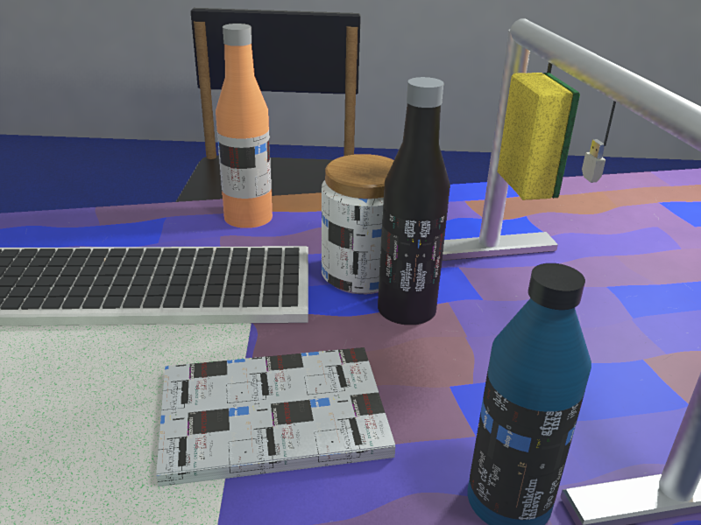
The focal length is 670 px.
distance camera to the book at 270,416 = 52.7 centimeters
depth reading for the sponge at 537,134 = 57.0 centimeters
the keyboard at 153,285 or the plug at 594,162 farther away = the keyboard
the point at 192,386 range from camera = 55.5 centimeters
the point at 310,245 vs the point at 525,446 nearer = the point at 525,446
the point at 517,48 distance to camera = 65.4 centimeters
